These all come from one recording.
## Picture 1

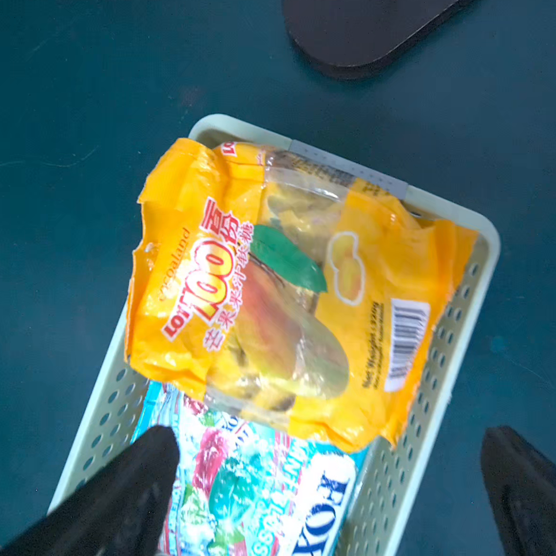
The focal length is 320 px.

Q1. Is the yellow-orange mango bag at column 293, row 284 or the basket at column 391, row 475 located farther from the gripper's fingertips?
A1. the basket

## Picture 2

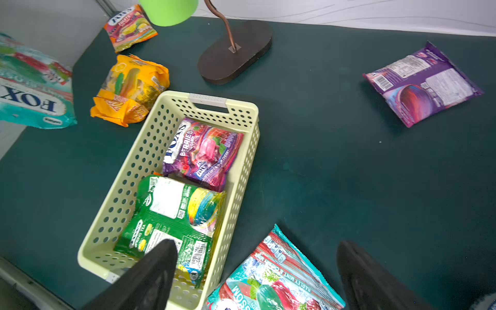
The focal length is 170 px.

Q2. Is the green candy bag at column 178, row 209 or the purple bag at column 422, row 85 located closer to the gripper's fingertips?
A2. the green candy bag

